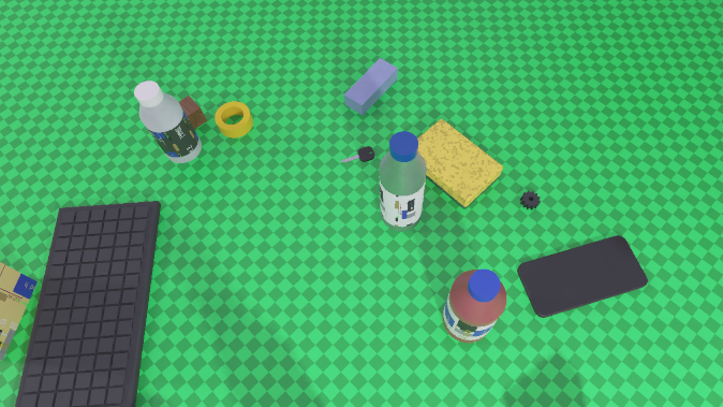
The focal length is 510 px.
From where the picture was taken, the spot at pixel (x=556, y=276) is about 611 millimetres away.
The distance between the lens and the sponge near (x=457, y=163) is 671 millimetres.
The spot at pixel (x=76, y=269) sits 640 millimetres from the camera.
